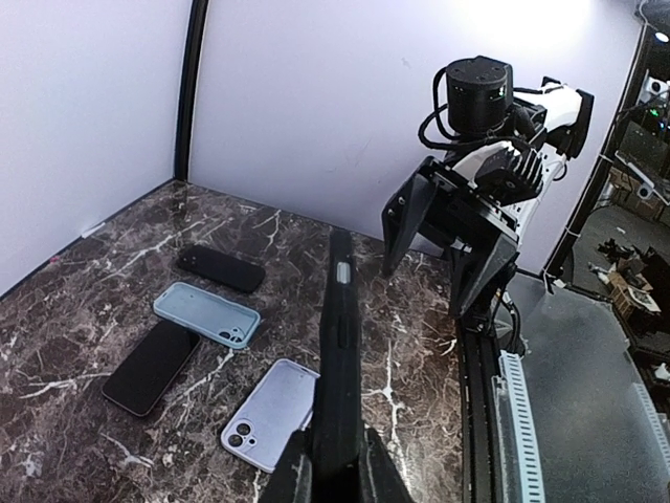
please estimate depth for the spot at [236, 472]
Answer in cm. ~32.1 cm.
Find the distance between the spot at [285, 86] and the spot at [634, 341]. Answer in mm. ~1077 mm.
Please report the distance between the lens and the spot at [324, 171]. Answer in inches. ~33.1 in.
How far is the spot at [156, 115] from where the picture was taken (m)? ~0.735 m.
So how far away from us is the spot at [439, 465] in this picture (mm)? ~369 mm.
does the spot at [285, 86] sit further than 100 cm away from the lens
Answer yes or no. No.
